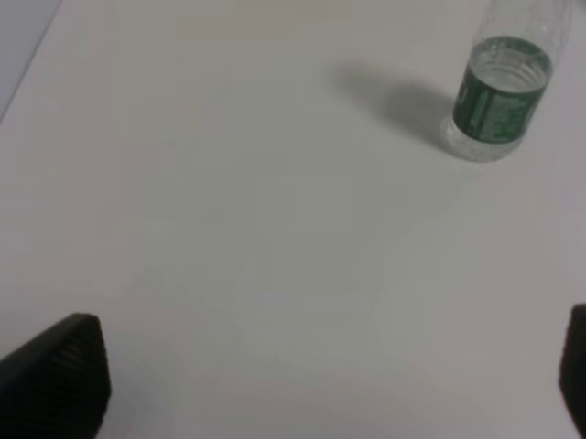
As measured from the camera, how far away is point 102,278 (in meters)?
0.385

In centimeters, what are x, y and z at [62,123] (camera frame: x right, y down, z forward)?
(-19.7, -8.0, 48.3)

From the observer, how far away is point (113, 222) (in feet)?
1.365

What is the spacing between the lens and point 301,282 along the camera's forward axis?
38.4cm

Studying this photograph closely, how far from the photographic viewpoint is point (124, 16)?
1.885 feet

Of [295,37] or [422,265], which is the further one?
[295,37]

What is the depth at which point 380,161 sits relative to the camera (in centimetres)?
45.4

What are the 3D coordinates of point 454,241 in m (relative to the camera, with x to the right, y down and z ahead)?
(0.118, 0.019, 0.407)

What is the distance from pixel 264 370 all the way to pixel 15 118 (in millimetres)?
320

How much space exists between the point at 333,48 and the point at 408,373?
12.94 inches

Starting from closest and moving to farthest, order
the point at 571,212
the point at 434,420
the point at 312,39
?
the point at 434,420, the point at 571,212, the point at 312,39

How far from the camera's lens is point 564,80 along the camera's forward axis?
1.706 ft

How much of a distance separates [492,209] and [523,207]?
24mm

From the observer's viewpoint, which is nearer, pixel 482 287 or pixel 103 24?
pixel 482 287

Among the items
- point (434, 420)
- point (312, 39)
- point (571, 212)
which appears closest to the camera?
point (434, 420)

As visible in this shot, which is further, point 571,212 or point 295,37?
point 295,37

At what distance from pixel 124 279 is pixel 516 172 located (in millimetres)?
312

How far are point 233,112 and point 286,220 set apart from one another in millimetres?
127

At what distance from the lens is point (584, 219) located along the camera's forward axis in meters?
0.420

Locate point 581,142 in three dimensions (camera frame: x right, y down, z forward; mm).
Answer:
(243, -62, 471)

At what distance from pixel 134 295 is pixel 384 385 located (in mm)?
173

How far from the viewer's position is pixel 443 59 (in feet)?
1.741

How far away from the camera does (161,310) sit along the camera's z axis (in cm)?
37.0
